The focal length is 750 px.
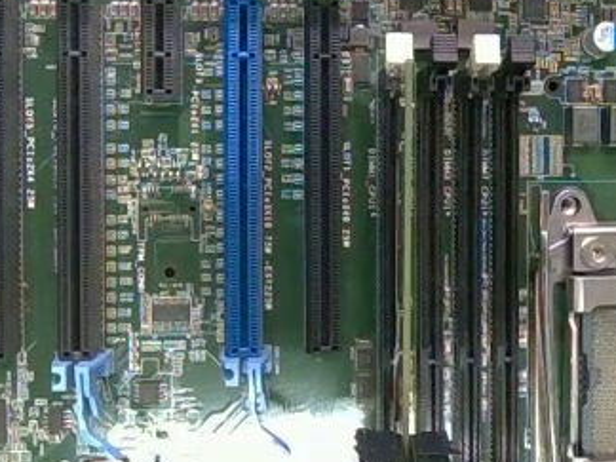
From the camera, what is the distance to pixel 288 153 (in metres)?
0.198

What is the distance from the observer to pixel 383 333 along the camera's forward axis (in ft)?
0.661

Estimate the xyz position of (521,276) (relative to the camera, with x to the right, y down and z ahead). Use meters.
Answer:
(0.058, 0.012, 0.200)

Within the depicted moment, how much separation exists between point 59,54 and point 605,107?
14.5 centimetres

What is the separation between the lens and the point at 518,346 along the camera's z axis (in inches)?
7.92

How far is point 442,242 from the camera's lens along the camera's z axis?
7.83 inches

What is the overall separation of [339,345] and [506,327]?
0.045 meters

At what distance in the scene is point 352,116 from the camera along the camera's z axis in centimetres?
19.8

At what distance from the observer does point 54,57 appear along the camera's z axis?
19.6 cm

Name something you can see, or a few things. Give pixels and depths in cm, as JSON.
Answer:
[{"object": "ram", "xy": [405, 246], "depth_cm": 19.4}, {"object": "motherboard", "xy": [179, 267], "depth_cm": 20.0}]

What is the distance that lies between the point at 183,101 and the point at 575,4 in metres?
0.109

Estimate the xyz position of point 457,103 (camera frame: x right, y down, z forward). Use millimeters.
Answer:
(40, -34, 195)

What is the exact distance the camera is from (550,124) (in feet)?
0.652

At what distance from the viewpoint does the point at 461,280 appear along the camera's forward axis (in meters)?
0.200
